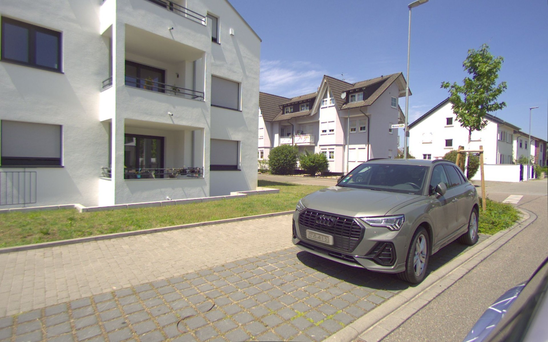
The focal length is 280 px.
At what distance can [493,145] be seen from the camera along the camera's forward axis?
34.4 meters

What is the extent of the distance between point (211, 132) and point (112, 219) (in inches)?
274

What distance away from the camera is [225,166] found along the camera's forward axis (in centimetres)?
1393

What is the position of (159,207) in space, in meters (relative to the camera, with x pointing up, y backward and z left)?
(-1.16, -8.50, 3.33)

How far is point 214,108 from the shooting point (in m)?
13.1

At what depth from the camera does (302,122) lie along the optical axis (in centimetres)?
3491

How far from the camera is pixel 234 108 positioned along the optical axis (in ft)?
46.4

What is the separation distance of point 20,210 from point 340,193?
7978mm

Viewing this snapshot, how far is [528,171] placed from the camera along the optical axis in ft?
103

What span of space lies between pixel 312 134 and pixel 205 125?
2416cm

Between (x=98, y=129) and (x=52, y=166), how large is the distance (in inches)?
68.6

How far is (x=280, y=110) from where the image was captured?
38.8 m

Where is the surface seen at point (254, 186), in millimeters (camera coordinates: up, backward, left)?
(-962, -15016, 833)

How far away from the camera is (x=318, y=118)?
106 feet

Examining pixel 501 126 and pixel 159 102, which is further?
pixel 501 126

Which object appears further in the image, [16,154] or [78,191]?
[78,191]

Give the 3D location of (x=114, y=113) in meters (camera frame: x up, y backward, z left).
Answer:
(1.61, -8.72, 4.79)

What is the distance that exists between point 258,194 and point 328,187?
27.7ft

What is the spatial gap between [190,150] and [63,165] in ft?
14.9

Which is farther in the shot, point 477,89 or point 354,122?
point 354,122

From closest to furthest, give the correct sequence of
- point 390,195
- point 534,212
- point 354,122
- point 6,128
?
point 390,195 < point 6,128 < point 534,212 < point 354,122

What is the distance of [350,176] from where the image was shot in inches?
205

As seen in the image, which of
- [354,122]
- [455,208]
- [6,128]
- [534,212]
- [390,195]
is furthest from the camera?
[354,122]
